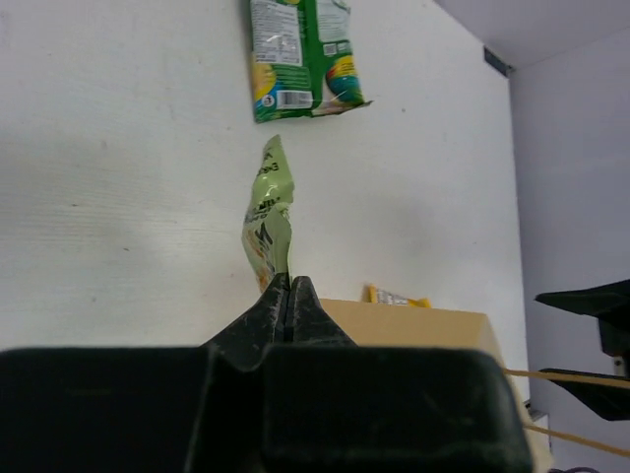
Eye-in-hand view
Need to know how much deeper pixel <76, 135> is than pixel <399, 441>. 251 millimeters
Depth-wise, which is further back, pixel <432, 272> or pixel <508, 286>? Pixel <508, 286>
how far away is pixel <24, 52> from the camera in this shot 264 millimeters
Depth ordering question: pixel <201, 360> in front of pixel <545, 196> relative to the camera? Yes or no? Yes
